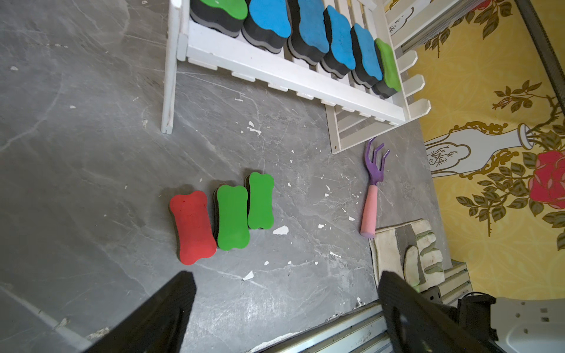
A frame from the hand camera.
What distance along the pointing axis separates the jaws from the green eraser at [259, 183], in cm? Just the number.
17.4

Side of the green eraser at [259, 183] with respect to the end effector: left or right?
left

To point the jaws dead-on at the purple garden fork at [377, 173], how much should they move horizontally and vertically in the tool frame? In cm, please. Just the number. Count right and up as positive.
[21.1, -11.5]

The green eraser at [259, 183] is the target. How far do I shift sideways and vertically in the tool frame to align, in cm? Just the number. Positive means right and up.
[-3.2, -4.8]

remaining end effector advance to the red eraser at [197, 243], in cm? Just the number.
9.5

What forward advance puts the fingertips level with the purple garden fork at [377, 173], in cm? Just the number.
32.9

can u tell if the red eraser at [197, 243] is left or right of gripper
left

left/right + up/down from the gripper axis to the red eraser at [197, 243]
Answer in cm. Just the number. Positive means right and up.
[-9.3, -7.3]

